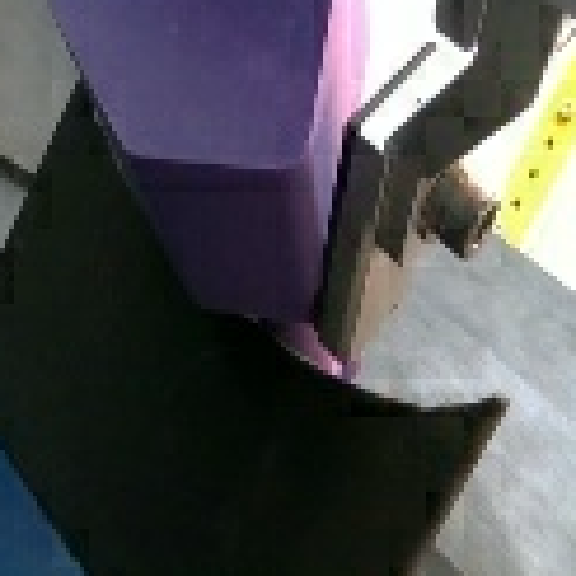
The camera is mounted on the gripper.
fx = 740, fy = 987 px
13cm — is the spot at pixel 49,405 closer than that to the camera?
nope

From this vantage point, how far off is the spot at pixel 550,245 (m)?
0.592m

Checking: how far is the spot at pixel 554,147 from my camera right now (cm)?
56.2cm

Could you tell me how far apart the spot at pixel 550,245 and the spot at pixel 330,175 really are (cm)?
51.0cm

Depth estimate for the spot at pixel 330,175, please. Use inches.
4.7in

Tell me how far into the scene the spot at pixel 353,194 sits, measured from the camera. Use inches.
4.5in

